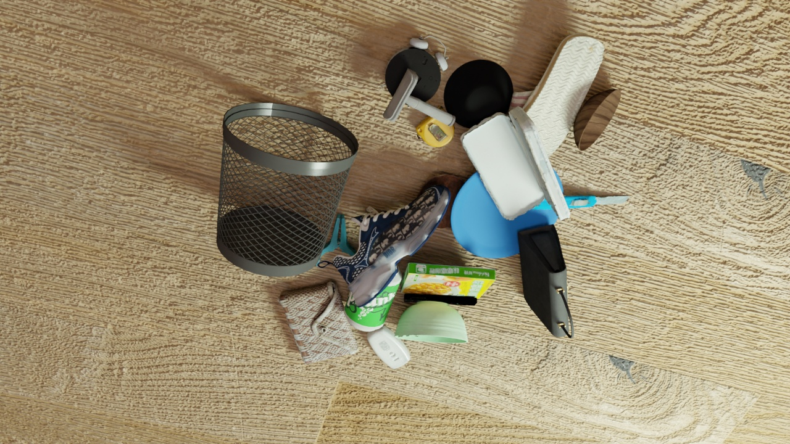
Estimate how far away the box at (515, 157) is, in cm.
97.0
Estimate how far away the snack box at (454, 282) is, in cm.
112.1
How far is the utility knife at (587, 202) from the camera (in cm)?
108.6
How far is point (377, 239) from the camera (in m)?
0.981
